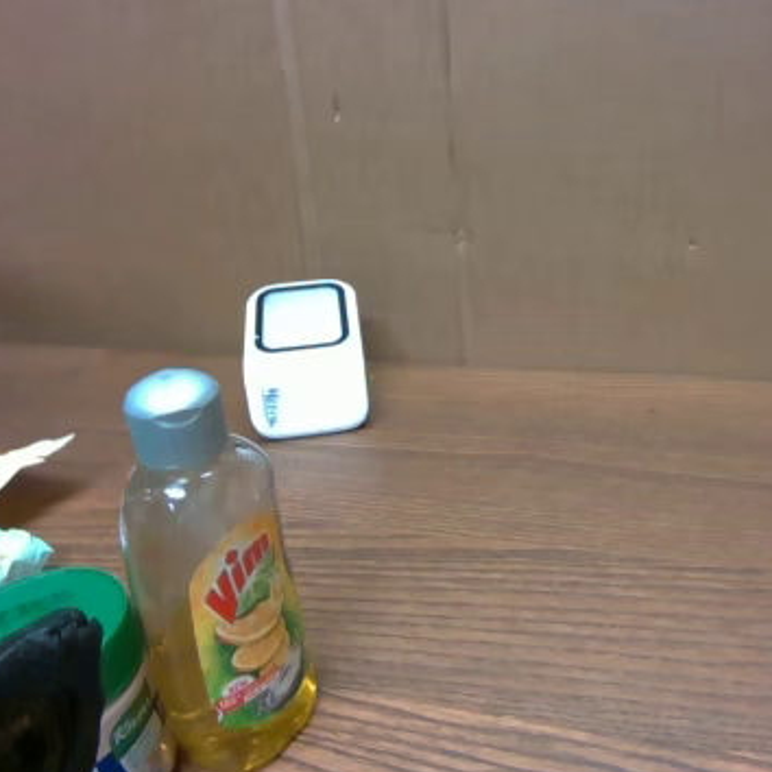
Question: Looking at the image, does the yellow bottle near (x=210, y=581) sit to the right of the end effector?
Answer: no

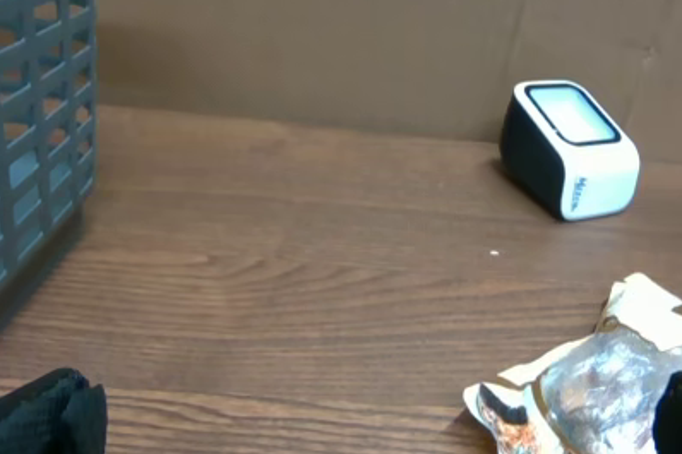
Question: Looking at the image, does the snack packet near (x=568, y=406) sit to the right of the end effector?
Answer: yes

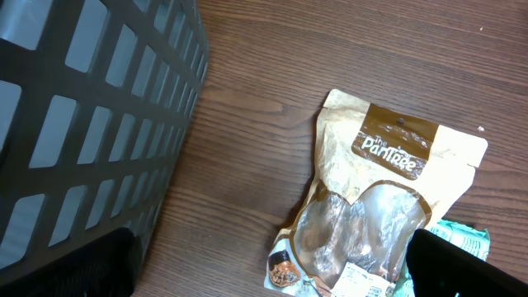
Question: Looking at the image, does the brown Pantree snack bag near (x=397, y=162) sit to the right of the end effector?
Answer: yes

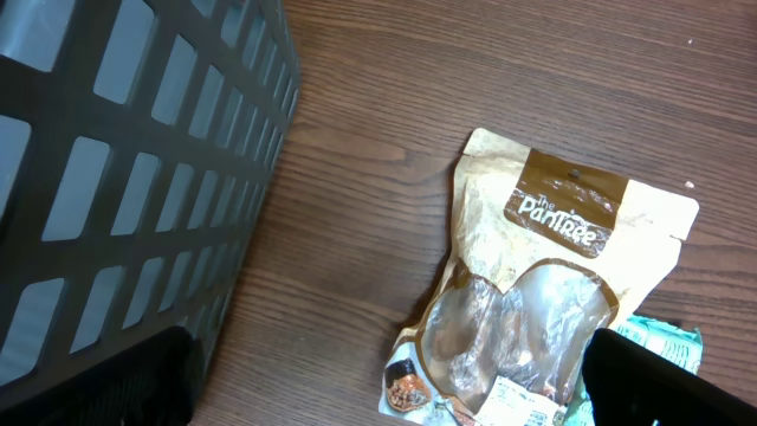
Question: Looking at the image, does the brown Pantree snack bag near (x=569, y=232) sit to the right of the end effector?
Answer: yes

